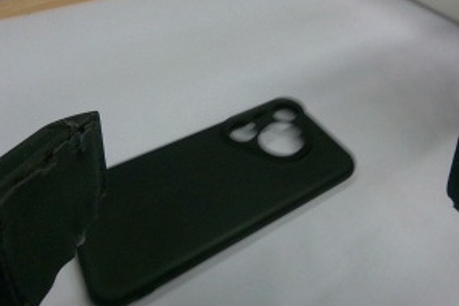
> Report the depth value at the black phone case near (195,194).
0.192m
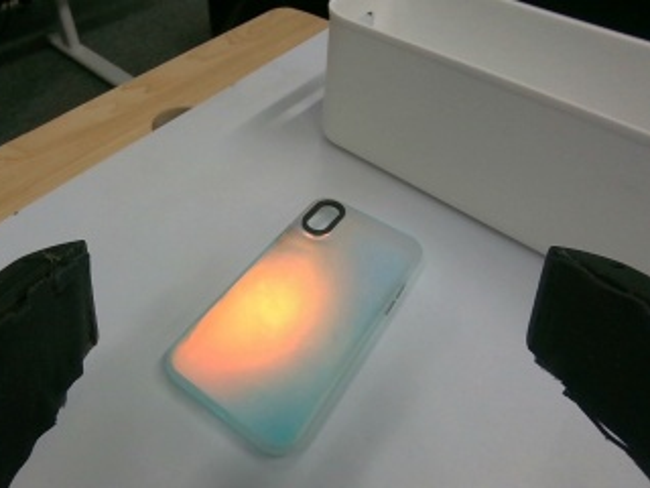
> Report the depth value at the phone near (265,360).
0.215m
